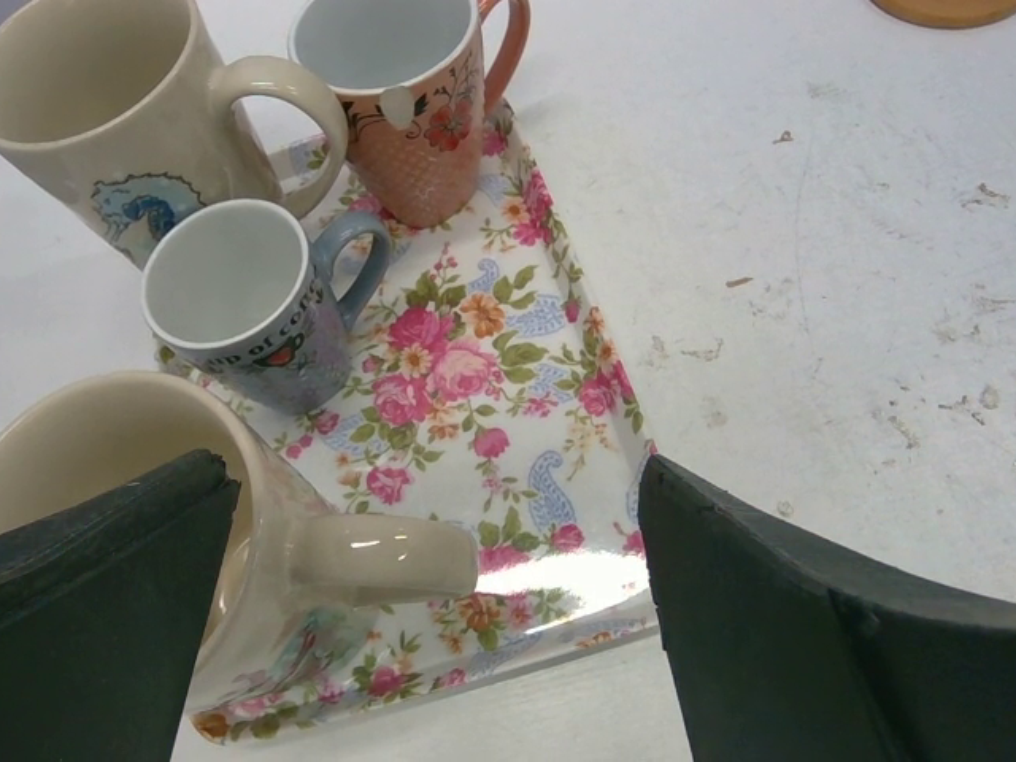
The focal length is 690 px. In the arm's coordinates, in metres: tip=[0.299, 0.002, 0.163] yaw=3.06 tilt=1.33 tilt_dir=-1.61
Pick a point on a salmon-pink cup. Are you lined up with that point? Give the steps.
Salmon-pink cup: at (392, 51)
Spot straight below the gripper: (461, 522)
Gap right in the image ≈ -0.038 m
Gap up in the image ≈ 0.231 m
Image right, in the arm's axes = (cos(yaw), sin(yaw)) = (cos(3.06), sin(3.06)) = (-0.997, 0.082)
Image up, in the arm's axes = (-sin(yaw), cos(yaw)) = (-0.082, -0.997)
Move = gap right × image right + gap up × image up = -0.038 × (-0.997, 0.082) + 0.231 × (-0.082, -0.997) = (0.019, -0.233) m
Target = tip + move = (0.299, 0.002) + (0.019, -0.233) = (0.318, -0.231) m
Length of the move = √(0.019² + (-0.233)²) = 0.234 m
Lined up (within 0.02 m)? 0.234 ≥ 0.02, so no
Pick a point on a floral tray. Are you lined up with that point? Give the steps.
Floral tray: at (477, 432)
Spot straight below the gripper: (461, 522)
Gap right in the image ≈ -0.009 m, ignoring height (the point only appears right of the landing spot because of the viewpoint)
Gap up in the image ≈ 0.069 m
Image right, in the arm's axes = (cos(yaw), sin(yaw)) = (cos(3.06), sin(3.06)) = (-0.997, 0.082)
Image up, in the arm's axes = (-sin(yaw), cos(yaw)) = (-0.082, -0.997)
Move = gap right × image right + gap up × image up = -0.009 × (-0.997, 0.082) + 0.069 × (-0.082, -0.997) = (0.003, -0.070) m
Target = tip + move = (0.299, 0.002) + (0.003, -0.070) = (0.302, -0.068) m
Length of the move = √(0.003² + (-0.070)²) = 0.070 m
Lined up (within 0.02 m)? 0.070 ≥ 0.02, so no
